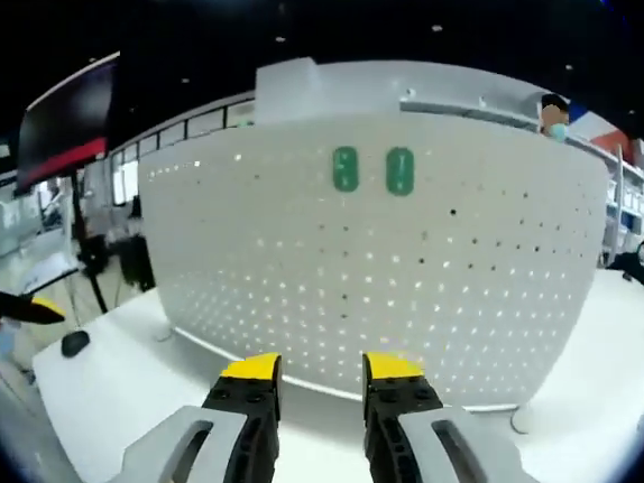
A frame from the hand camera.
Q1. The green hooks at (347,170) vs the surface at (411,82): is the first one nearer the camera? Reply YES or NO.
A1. YES

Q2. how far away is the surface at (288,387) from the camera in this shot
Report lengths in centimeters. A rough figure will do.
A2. 32 centimeters

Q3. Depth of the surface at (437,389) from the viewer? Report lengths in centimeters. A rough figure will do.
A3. 25 centimeters

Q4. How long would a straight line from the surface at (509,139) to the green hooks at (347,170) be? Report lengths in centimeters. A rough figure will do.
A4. 17 centimeters

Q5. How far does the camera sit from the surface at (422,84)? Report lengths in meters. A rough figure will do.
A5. 2.09 meters

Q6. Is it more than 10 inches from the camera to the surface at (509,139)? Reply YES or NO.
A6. NO

